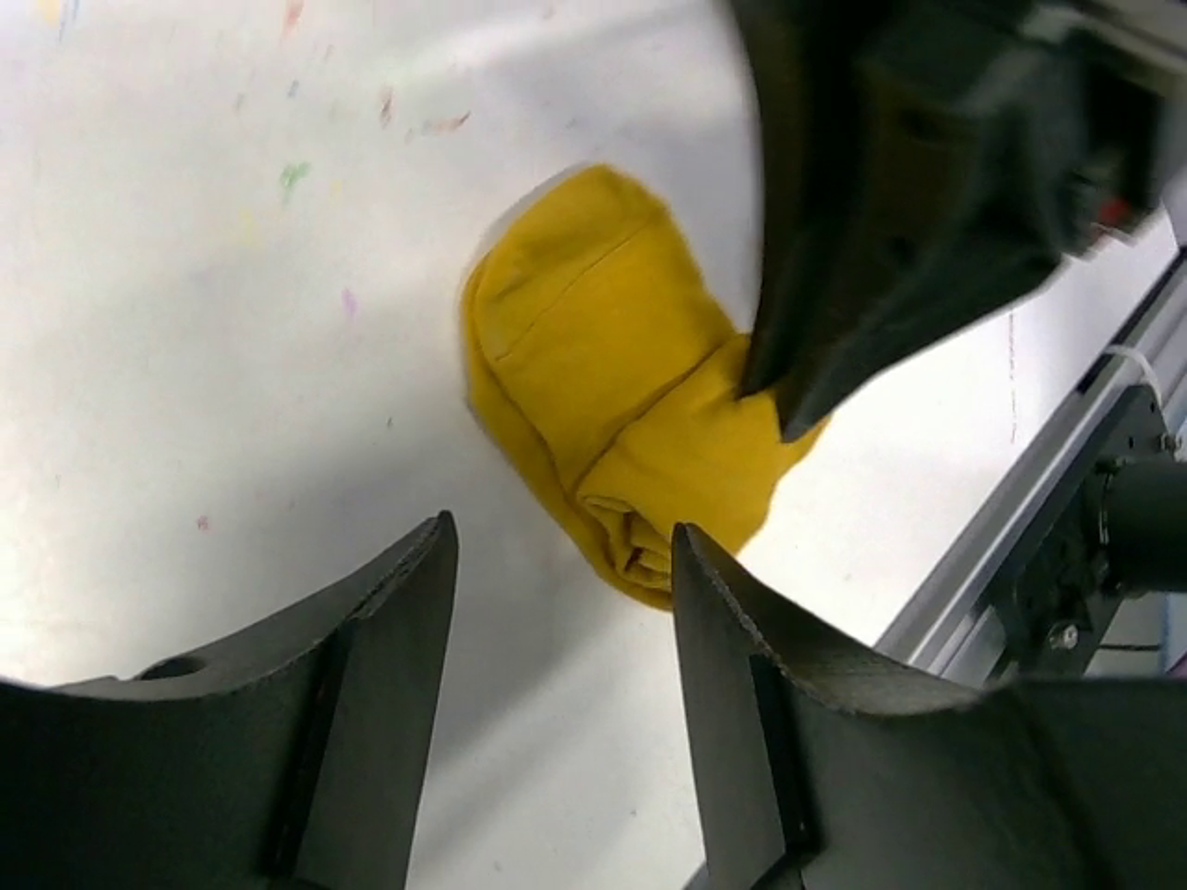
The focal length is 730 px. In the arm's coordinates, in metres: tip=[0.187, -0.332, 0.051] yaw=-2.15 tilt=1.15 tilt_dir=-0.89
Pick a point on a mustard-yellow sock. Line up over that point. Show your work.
Mustard-yellow sock: pixel (603, 353)
Going straight down, the gripper lands at: (478, 541)
Offset right in the picture: about 0.030 m
Offset up in the picture: about 0.052 m
Picture right, in the arm's axes = (cos(yaw), sin(yaw)) = (cos(-2.15), sin(-2.15)) = (-0.547, -0.837)
Picture up, in the arm's axes = (-sin(yaw), cos(yaw)) = (0.837, -0.547)
Move = offset right * picture right + offset up * picture up = 0.030 * (-0.547, -0.837) + 0.052 * (0.837, -0.547) = (0.027, -0.054) m
New position = tip + move = (0.187, -0.332) + (0.027, -0.054) = (0.214, -0.386) m
Distance to move = sqrt(0.027^2 + (-0.054)^2) = 0.060 m
Already lined up (within 0.02 m)? 0.060 >= 0.02, so no
